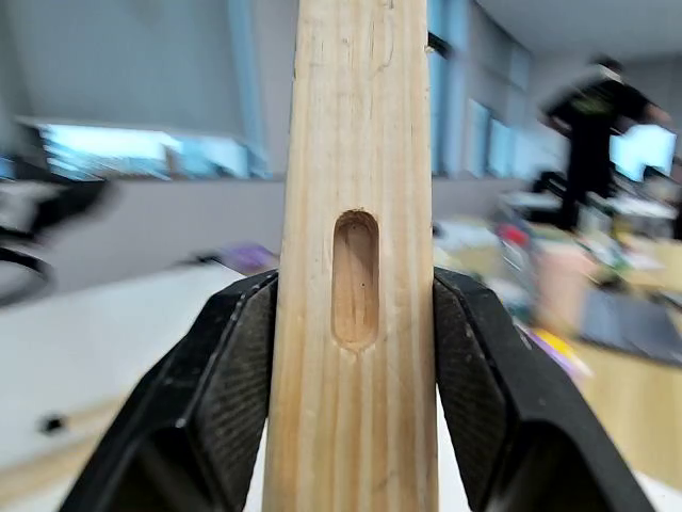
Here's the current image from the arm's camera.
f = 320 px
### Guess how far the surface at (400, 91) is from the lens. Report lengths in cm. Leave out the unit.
9.5

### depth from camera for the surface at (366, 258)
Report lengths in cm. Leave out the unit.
8.7

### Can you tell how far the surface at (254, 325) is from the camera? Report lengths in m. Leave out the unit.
0.072

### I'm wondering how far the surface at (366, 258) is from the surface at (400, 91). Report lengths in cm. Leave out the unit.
5.1

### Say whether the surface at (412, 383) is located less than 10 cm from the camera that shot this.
Yes.

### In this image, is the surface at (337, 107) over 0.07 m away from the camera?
Yes.

